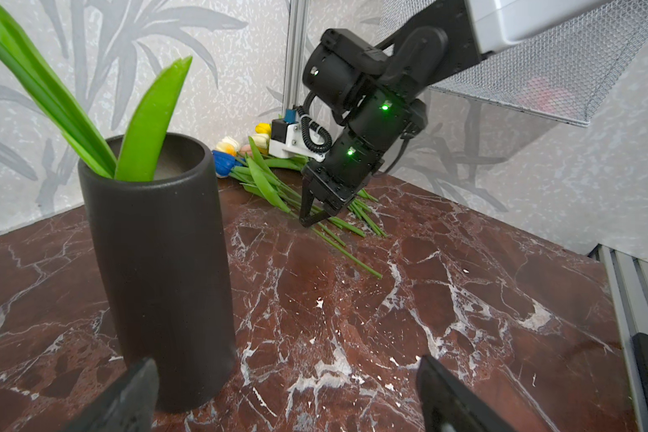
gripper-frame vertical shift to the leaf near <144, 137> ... Up: 0.056 m
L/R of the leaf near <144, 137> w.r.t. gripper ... Left
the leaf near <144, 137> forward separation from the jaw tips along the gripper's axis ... 0.081 m
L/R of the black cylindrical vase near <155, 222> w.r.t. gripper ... Left
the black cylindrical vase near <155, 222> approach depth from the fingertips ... 0.072 m
